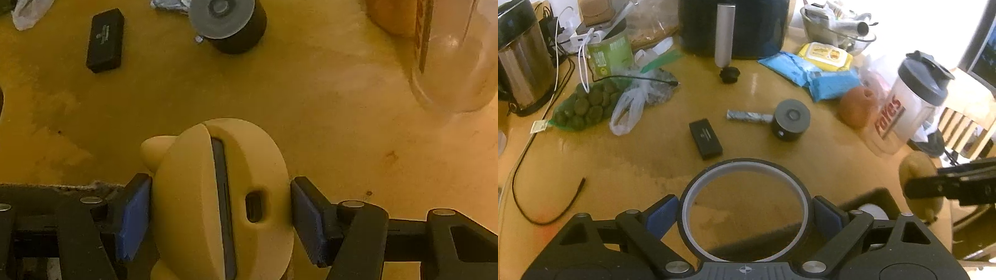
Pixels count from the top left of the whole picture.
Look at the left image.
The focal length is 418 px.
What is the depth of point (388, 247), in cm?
8.7
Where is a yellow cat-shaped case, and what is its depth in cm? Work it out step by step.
Position in the image: (223, 199)
Opposite edges: (151, 214), (289, 204)
Size in pixels = sqrt((289 - 151)^2 + (214 - 204)^2) = 138 px
Actual size: about 4.3 cm
Distance from the camera = focal length * actual size / size in pixels = 418 * 4.3 / 138 = 13.0 cm
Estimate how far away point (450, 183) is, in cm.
25.6
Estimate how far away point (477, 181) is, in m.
0.25
